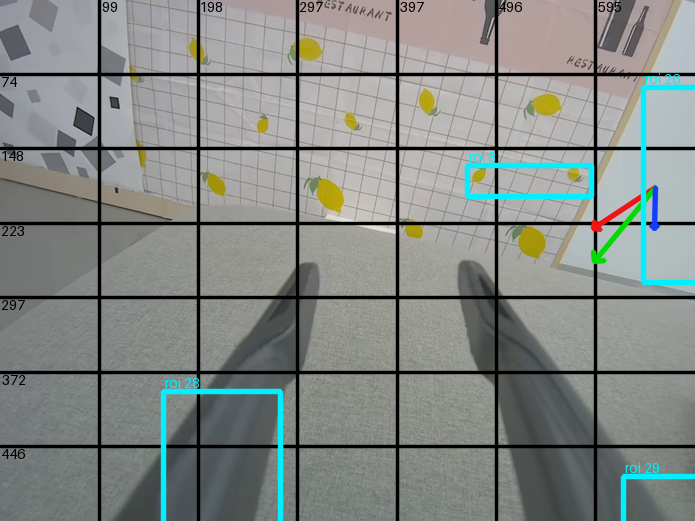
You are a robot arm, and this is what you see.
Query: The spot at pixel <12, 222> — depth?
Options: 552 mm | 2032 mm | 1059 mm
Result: 1059 mm
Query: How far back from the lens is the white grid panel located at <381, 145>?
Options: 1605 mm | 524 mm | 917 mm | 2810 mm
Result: 917 mm
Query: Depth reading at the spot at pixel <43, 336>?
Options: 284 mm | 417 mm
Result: 284 mm
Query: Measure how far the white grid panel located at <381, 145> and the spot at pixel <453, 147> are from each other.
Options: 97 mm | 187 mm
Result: 187 mm
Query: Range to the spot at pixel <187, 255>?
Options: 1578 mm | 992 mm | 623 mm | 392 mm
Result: 392 mm
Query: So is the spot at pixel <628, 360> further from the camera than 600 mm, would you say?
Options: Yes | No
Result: No
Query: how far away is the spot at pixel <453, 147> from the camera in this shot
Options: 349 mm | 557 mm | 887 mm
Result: 887 mm
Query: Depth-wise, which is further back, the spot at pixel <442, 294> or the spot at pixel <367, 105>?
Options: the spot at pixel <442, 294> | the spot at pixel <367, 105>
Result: the spot at pixel <367, 105>
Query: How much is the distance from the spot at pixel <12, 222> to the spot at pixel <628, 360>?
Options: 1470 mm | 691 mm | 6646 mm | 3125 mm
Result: 1470 mm
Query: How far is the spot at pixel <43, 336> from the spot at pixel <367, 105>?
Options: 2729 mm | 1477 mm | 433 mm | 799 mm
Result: 799 mm
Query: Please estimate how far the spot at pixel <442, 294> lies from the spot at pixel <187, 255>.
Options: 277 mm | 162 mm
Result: 277 mm
